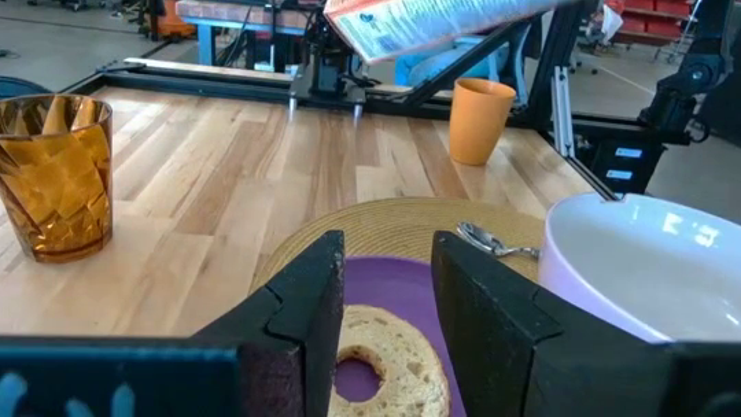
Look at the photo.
Is the bagel located at column 380, row 340 still farther away than 7.7 inches along the line the tool tip is pointing?
1: No
2: Yes
Answer: 1
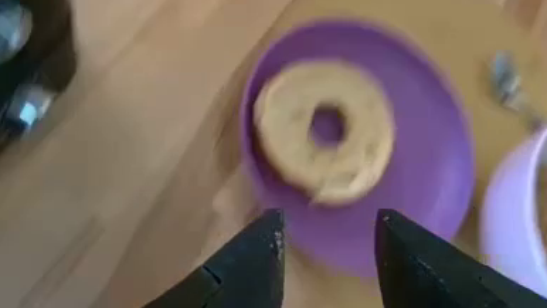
Is the bagel located at column 337, row 169 still farther away than 6.4 inches along the line the tool tip is pointing?
1: No
2: Yes
Answer: 2
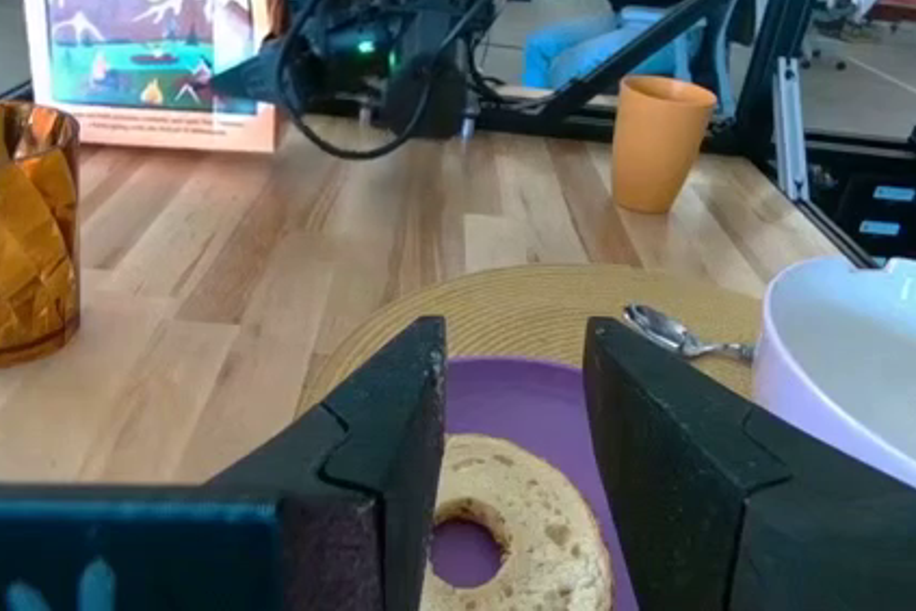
Is the bagel still farther away than 9 inches along the line the tool tip is pointing?
1: Yes
2: No
Answer: 2
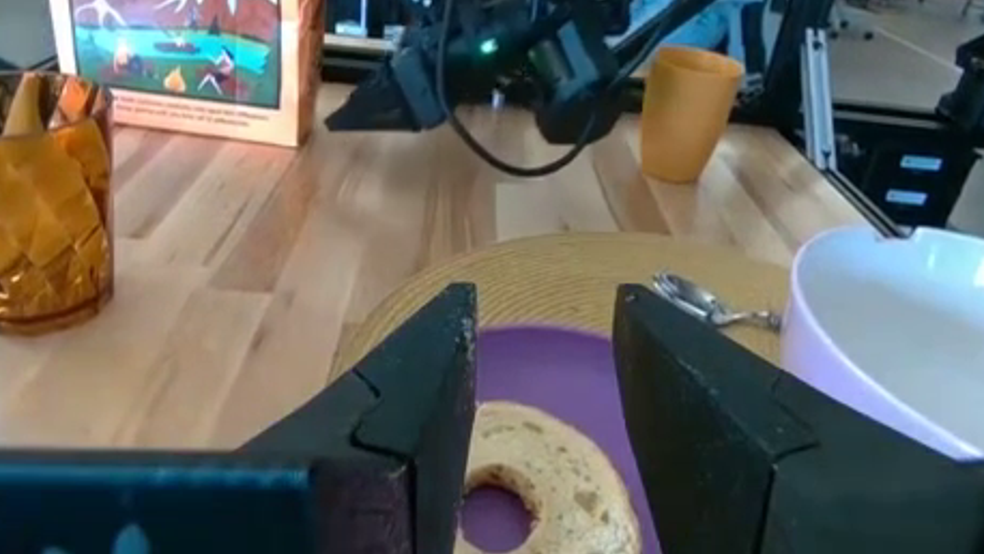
Is the bagel still farther away than 2.1 inches along the line the tool tip is pointing?
1: Yes
2: No
Answer: 1
